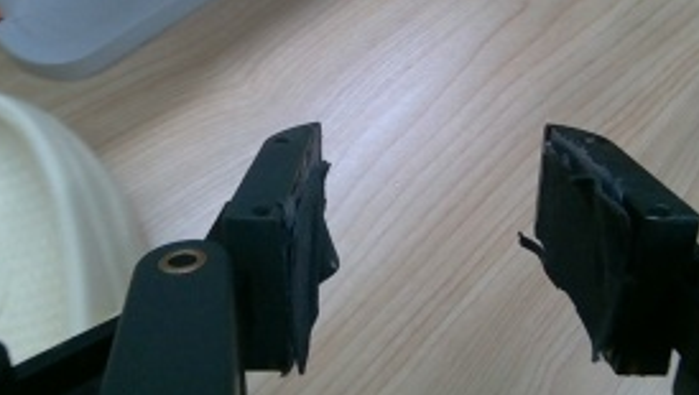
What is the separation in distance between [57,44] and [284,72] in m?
0.085

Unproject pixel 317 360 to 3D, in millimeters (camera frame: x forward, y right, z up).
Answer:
(197, -11, -56)

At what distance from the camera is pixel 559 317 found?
0.710 ft

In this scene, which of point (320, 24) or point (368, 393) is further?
point (320, 24)

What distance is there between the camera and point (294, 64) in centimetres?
23.2

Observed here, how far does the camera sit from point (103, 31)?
0.211 m

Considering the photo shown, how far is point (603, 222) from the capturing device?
0.081 metres

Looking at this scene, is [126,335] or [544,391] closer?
[126,335]

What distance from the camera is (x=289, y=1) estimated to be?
0.241 meters

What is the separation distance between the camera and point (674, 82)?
0.866ft

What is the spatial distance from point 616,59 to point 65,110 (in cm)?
24.6

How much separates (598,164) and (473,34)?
18.2 cm

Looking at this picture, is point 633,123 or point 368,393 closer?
point 368,393

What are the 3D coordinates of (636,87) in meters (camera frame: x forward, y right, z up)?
(0.259, 0.140, 0.053)

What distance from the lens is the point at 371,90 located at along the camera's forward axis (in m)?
0.234

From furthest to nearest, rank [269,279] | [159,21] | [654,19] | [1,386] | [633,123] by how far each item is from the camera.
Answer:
[654,19]
[633,123]
[159,21]
[269,279]
[1,386]

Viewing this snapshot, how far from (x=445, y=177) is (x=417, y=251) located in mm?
34

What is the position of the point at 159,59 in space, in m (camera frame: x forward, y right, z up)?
(0.223, -0.076, 0.055)

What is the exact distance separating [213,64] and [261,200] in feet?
0.524

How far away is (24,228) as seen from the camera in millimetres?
192

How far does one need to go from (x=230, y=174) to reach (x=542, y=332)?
13.4 cm

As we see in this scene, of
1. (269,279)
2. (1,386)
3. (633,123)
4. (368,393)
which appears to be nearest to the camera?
(1,386)

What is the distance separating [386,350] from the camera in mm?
202
